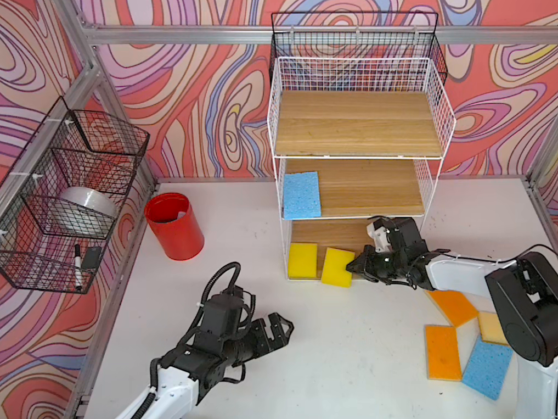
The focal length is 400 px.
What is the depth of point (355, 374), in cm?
86.3
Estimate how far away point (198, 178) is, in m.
1.273
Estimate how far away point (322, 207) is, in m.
0.836
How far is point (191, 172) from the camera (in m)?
1.255
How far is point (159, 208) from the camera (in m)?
0.989
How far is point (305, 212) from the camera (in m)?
0.814
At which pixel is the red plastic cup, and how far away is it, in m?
(173, 222), 0.940 m
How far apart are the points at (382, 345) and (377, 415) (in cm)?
14.8
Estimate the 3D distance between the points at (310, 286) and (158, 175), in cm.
63.1
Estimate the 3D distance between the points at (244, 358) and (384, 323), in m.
0.351
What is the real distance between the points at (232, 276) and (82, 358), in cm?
48.0
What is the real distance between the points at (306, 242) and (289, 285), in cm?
11.9
